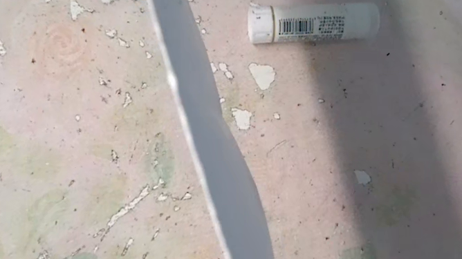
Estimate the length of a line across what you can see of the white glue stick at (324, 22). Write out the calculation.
True span ≈ 10.1 cm
Endpoints: (247, 24), (379, 22)
Span in pixels = √((379 − 247)² + (24 − 22)²) = 132 px
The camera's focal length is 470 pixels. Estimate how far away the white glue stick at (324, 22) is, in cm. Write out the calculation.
Distance from the camera = focal length × true span / span in pixels = 470 × 10.1 / 132 = 36.0 cm
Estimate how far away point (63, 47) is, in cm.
33.0
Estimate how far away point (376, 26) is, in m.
0.357
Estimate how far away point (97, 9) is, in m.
0.343
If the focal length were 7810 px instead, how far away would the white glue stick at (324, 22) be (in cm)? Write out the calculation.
Distance from the camera = focal length × true span / span in pixels = 7810 × 10.1 / 132 = 597.6 cm
